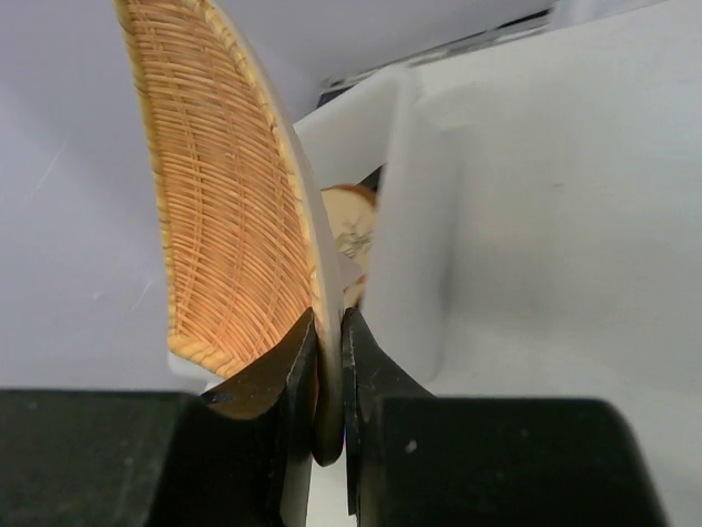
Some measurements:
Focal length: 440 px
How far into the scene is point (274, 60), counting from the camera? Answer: Around 78.1 centimetres
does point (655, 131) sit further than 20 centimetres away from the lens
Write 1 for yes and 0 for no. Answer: 1
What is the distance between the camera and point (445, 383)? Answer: Around 39.6 centimetres
